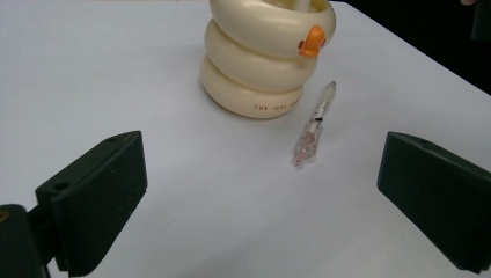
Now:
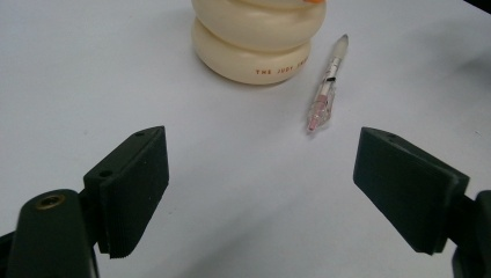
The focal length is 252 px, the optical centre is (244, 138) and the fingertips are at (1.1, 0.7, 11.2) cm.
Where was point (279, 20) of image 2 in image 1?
[277, 66]
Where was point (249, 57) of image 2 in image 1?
[249, 93]
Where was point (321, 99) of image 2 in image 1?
[309, 135]
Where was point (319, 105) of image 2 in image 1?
[306, 141]
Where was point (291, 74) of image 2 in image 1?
[284, 112]
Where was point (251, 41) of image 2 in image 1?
[252, 81]
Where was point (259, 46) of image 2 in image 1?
[259, 86]
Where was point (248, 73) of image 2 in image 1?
[247, 107]
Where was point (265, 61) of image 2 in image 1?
[263, 99]
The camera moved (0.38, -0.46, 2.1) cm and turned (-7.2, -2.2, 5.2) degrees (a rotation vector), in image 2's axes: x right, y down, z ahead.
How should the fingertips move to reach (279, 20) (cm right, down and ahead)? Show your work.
Match in image 1: (277, 66)
Lens distortion: small
Without the rotation = (277, 66) rotated by (7.2, 2.2, -5.2) degrees = (280, 26)
Disparity in y = 26 - 20 = 6 px, too small to triangulate
Estimated depth ≈ 15.8 cm
Right of the camera = (x - centre x) * depth / focal length = (279 - 244) * 15.8 / 252 = 2.2 cm
Down from the camera = (y - centre y) * depth / focal length = (20 - 138) * 15.8 / 252 = -7.4 cm
Offset = (right, down, depth) - fingertips = (2.2, -7.4, 15.8) - (1.1, 0.7, 11.2) = (1.1, -8.1, 4.6) cm
Between the fingers? no
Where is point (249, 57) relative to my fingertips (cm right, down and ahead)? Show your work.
Match in image 1: (249, 93)
Lens distortion: small
Without the rotation = (249, 93) rotated by (7.2, 2.2, -5.2) degrees = (253, 59)
Disparity in x = 253 - 249 = 4 px, too small to triangulate
Estimated depth ≈ 18.1 cm
Right of the camera = (x - centre x) * depth / focal length = (249 - 244) * 18.1 / 252 = 0.4 cm
Down from the camera = (y - centre y) * depth / focal length = (57 - 138) * 18.1 / 252 = -5.8 cm
Offset = (right, down, depth) - fingertips = (0.4, -5.8, 18.1) - (1.1, 0.7, 11.2) = (-0.7, -6.5, 6.9) cm
Between the fingers? no
